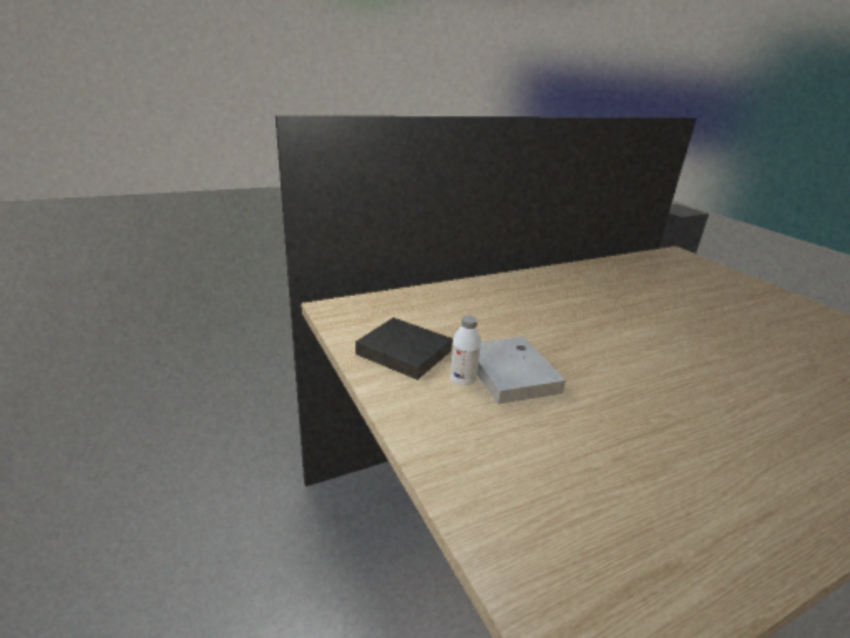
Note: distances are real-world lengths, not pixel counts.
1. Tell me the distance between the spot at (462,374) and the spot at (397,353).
~14 cm
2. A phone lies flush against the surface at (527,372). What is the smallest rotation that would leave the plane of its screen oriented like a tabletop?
~0 degrees
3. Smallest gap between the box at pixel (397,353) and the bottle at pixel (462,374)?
~4 cm
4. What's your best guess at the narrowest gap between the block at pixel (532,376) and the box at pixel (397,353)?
~3 cm
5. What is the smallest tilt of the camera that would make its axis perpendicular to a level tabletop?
~62 degrees
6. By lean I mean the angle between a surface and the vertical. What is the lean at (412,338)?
~90 degrees
